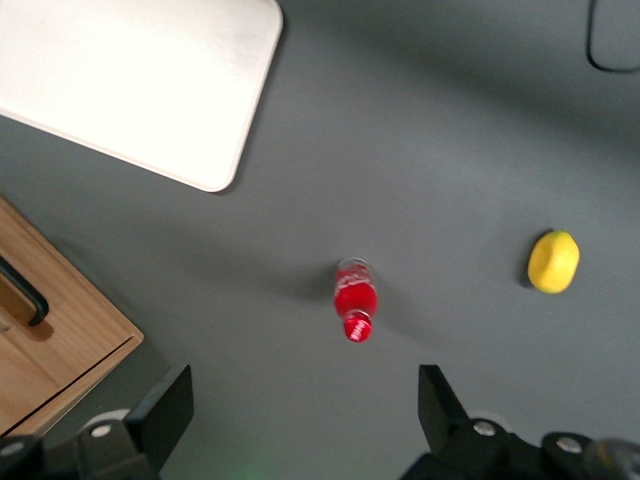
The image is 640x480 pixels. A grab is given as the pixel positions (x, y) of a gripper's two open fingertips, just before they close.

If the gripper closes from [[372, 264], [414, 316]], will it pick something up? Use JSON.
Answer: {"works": false, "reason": "misses"}

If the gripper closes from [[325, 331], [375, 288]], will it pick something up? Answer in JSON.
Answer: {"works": true}

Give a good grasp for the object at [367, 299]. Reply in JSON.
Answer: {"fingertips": [[332, 314], [378, 310]]}

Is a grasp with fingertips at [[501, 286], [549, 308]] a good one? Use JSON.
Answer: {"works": false, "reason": "misses"}

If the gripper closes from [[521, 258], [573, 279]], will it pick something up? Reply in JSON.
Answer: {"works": true}

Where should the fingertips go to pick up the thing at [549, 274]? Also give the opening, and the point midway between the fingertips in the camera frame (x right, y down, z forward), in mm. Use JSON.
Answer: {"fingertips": [[522, 255], [580, 265]], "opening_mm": 82, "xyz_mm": [312, 27, 527]}

